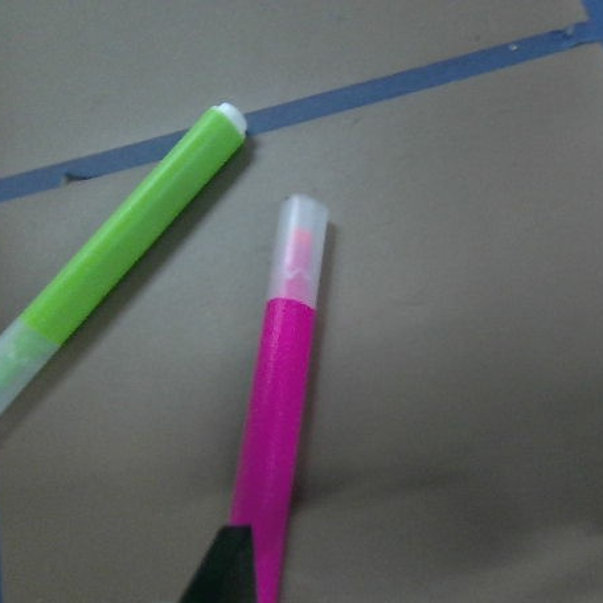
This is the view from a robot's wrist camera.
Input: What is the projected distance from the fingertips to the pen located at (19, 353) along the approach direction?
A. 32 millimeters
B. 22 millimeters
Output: A
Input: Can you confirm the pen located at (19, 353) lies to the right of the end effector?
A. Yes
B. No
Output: B
